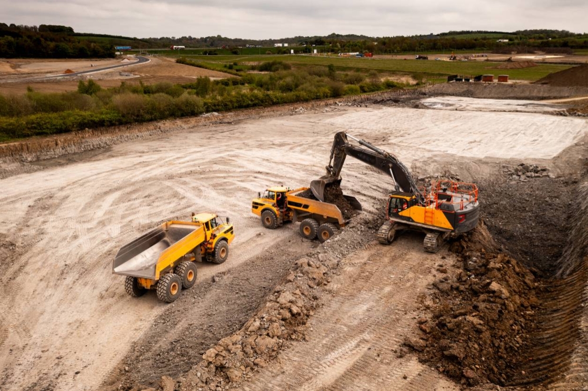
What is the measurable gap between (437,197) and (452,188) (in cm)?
192

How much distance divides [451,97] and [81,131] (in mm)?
42109

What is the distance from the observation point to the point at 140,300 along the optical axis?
12.8 meters

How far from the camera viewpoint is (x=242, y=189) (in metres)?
22.2

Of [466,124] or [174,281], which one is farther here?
[466,124]

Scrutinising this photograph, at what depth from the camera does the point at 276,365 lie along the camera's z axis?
9.30 meters

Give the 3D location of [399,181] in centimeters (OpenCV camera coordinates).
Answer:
(370, -47, 1516)

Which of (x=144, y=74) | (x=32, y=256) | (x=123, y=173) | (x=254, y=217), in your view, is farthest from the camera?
(x=144, y=74)

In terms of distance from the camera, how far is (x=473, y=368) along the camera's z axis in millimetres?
8789

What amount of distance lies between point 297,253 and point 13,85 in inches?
1761

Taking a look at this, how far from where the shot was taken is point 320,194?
1684 centimetres

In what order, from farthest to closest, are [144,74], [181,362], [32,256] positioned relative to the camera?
[144,74] → [32,256] → [181,362]

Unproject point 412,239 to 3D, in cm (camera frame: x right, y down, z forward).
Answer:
(416, 155, 1519)

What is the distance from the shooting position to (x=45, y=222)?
1831cm

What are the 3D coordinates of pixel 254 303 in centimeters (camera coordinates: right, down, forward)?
(-111, 305, 1226)

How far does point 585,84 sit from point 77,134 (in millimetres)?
54034

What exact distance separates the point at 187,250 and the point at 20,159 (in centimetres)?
1868

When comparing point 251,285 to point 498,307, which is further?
point 251,285

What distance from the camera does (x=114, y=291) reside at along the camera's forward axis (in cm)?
1331

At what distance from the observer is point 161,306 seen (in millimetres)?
12430

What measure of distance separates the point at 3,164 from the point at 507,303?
2669 centimetres

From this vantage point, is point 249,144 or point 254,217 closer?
point 254,217

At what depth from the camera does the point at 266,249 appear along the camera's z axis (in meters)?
15.8
